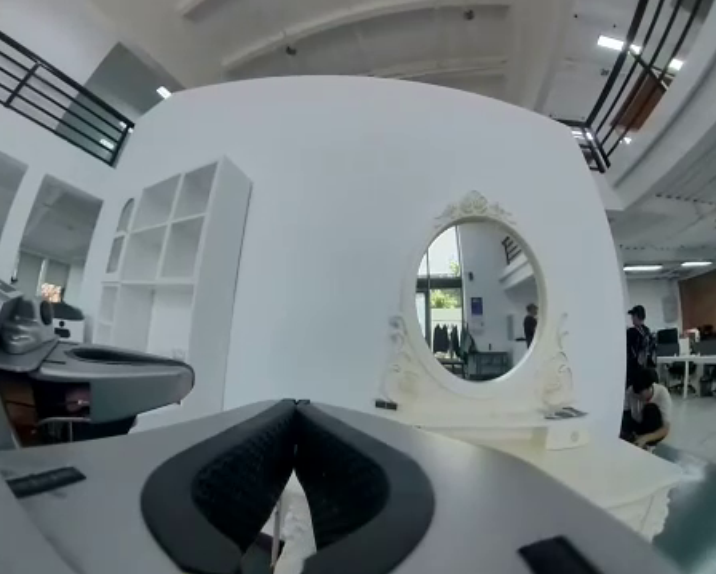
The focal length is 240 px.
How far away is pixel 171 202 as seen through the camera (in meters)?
1.159

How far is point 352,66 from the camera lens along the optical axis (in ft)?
11.931

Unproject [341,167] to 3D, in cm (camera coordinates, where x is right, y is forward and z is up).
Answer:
(-6.2, 107.3, 56.6)

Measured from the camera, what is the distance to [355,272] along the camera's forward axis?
0.961 meters

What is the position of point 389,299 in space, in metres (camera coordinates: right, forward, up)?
(0.116, 0.915, -0.047)

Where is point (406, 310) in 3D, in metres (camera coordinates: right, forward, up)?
(0.169, 0.851, -0.082)

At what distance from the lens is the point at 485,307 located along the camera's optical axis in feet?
2.800

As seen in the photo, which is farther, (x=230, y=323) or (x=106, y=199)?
(x=106, y=199)

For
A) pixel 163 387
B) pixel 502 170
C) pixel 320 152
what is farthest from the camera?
pixel 320 152

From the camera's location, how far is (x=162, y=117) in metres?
1.714

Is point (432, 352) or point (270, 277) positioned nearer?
point (432, 352)

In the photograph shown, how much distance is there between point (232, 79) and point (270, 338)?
5.399 m

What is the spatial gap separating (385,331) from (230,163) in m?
1.054

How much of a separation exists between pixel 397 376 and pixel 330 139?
1133 mm

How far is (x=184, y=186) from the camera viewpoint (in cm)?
98.4

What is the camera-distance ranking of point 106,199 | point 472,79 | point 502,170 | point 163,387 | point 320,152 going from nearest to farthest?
point 163,387
point 502,170
point 320,152
point 106,199
point 472,79

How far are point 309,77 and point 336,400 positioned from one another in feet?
6.203

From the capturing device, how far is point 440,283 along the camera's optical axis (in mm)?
891

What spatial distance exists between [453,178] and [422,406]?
2.868 ft

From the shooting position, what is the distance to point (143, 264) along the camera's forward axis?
1.069 meters

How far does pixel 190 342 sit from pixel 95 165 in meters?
2.989

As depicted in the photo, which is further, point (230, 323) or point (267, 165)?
point (267, 165)

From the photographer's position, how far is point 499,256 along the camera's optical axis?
877 mm
